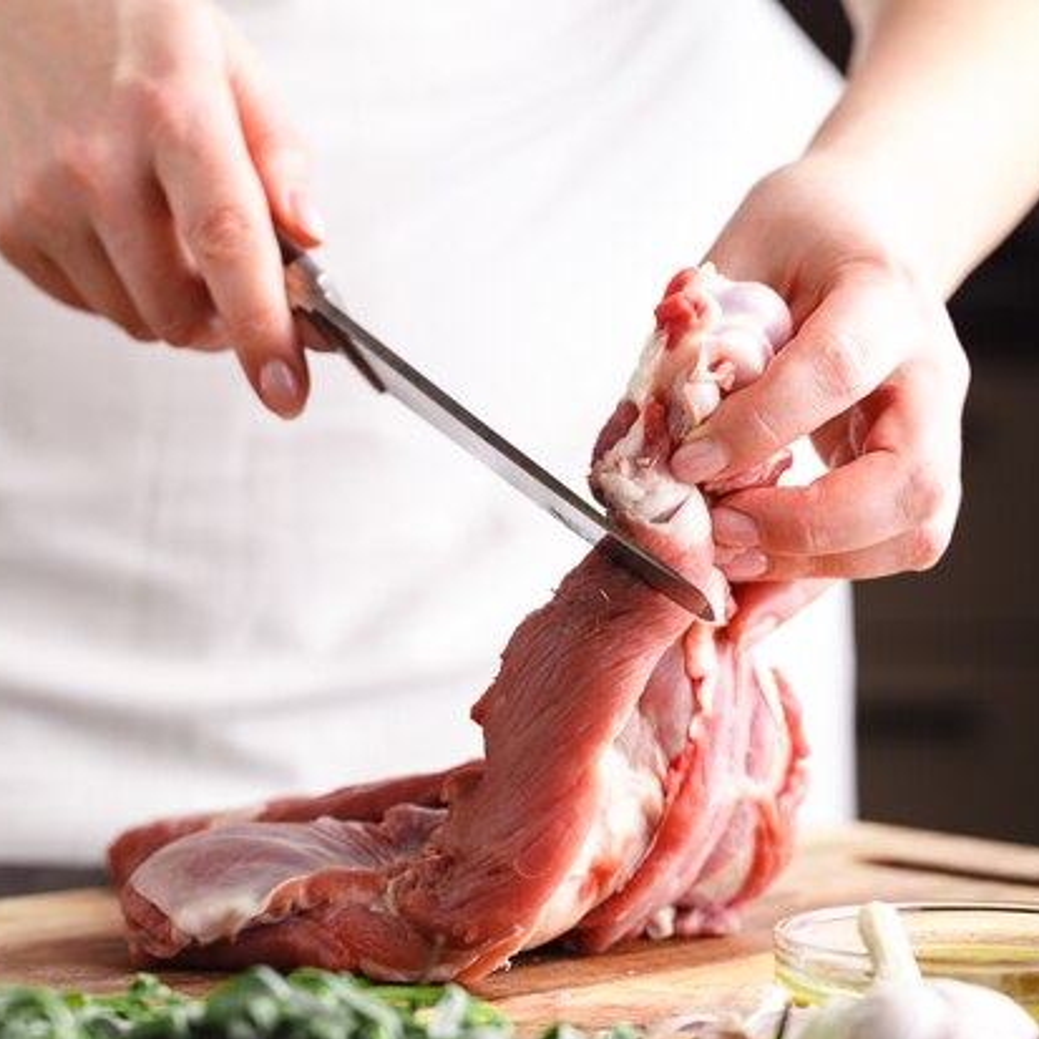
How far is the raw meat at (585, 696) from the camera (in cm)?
92.2
